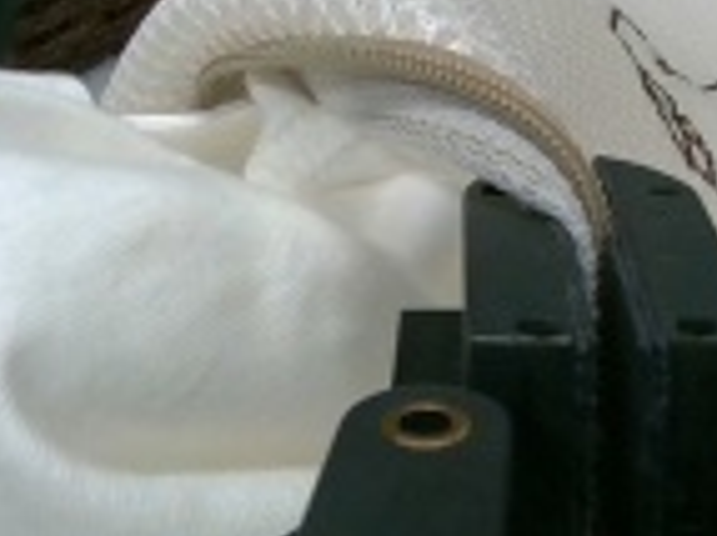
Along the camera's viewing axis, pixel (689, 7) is 31.1 cm out.
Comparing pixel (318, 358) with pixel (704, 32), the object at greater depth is pixel (704, 32).
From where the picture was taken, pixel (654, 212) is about 9.5 cm away.
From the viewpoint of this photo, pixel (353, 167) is 11.7 cm away.
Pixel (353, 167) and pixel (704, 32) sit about 21.8 cm from each other.
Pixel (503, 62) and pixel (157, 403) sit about 4.6 cm from each other.
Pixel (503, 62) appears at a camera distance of 10.5 cm.
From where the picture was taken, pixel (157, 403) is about 10.4 cm away.
